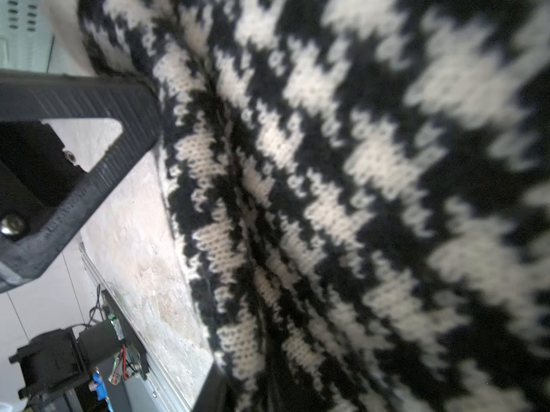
Operator question: how far should I jog the arm left/right and up/down to center on the black-and-white houndstooth scarf at pixel (373, 156)?
a. left 32 mm, up 74 mm b. right 32 mm, up 74 mm c. right 32 mm, down 74 mm d. left 32 mm, down 74 mm
b

